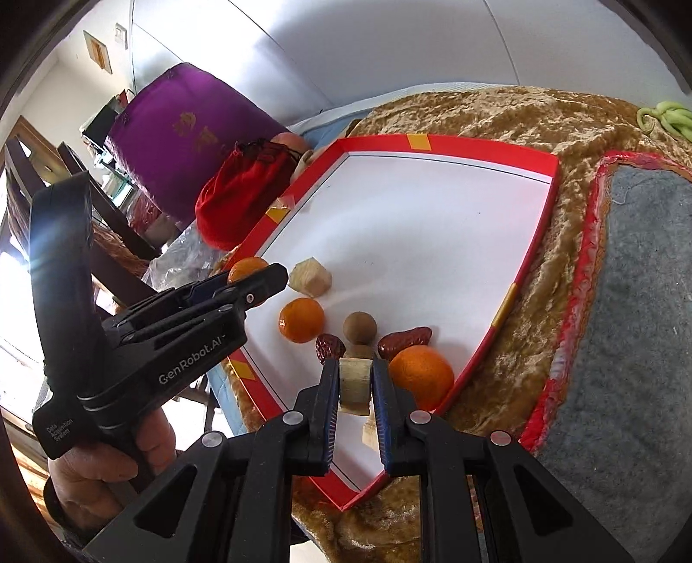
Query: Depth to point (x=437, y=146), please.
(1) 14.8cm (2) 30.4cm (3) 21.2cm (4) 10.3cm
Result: (3) 21.2cm
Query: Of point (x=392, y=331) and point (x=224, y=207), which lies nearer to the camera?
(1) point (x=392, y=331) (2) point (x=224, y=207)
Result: (1) point (x=392, y=331)
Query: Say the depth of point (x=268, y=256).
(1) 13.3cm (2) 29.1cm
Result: (2) 29.1cm
